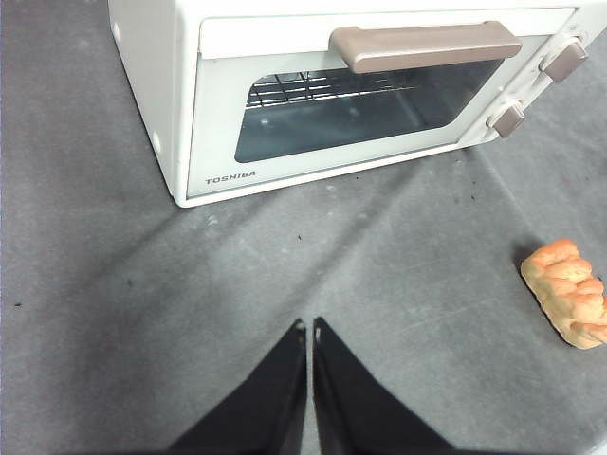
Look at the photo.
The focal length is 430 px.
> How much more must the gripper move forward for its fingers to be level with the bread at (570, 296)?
Roughly 23.9cm.
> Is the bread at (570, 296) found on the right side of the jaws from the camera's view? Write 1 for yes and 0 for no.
1
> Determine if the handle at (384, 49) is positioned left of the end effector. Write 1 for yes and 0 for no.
0
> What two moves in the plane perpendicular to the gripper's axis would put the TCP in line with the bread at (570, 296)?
24.1cm right and 12.8cm down.
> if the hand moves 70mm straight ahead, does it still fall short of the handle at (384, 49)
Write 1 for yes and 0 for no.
1
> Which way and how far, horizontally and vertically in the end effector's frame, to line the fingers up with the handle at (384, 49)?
4.1cm right and 8.0cm up.
